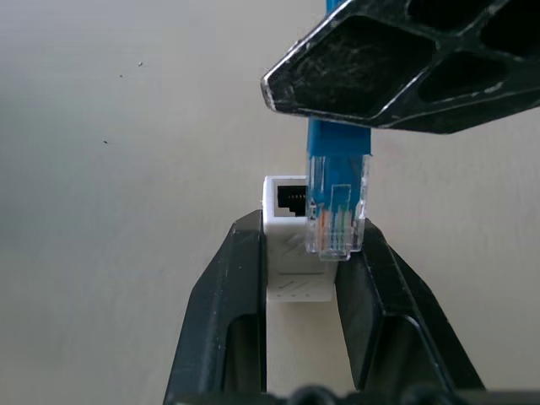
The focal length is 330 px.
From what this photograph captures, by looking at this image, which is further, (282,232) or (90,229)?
(90,229)

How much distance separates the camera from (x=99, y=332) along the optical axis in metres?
0.097

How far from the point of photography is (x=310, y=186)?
0.066 m

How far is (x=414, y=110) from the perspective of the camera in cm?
5.6

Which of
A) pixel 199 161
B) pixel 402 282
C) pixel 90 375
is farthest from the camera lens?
pixel 199 161

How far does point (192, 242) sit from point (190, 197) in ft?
0.055

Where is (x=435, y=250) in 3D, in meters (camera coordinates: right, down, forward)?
(0.059, 0.016, 0.117)

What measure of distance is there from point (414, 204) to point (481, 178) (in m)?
0.034

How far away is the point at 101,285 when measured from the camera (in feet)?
0.335

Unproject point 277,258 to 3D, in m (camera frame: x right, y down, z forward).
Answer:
(0.002, 0.014, 0.084)

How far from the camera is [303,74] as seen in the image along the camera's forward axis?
54 millimetres

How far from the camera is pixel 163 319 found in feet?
0.328

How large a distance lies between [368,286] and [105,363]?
0.078 metres

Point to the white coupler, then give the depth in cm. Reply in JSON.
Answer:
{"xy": [297, 253], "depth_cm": 8.2}

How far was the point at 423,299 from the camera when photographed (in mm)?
62

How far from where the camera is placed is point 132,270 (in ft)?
0.345

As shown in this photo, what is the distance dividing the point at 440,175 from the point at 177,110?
10.7 centimetres

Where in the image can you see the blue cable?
(338, 215)

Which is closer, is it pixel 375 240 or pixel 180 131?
pixel 375 240
